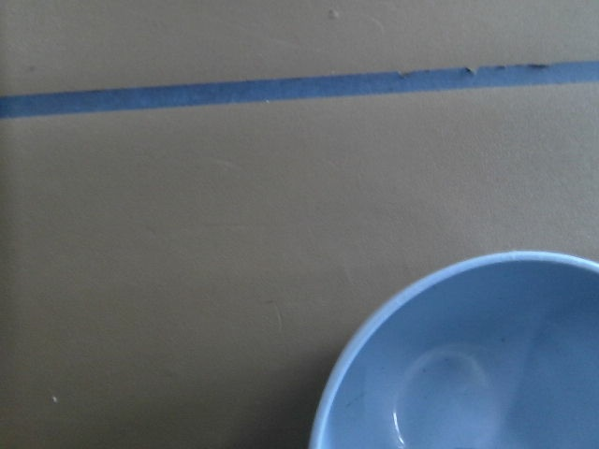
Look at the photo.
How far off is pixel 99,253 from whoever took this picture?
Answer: roughly 18.3 cm
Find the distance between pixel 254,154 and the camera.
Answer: roughly 18.8 cm
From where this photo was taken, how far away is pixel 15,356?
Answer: roughly 18.0 cm
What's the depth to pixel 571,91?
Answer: roughly 19.7 cm
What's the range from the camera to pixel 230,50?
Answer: roughly 19.0 cm
